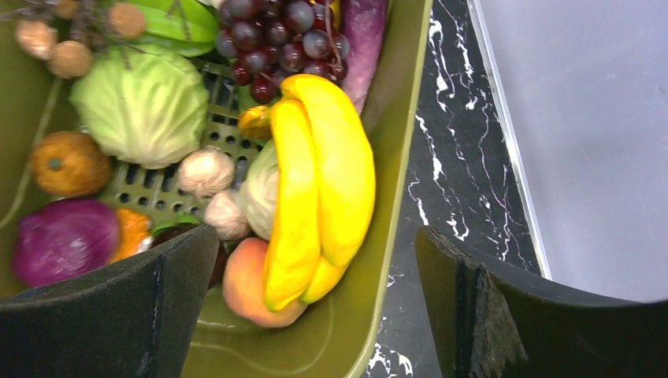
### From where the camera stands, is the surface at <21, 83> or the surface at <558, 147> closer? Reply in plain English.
Pretty sure it's the surface at <21, 83>.

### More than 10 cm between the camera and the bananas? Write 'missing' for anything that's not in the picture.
yep

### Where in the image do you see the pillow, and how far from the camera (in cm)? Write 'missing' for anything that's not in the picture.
missing

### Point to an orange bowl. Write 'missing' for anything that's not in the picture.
missing

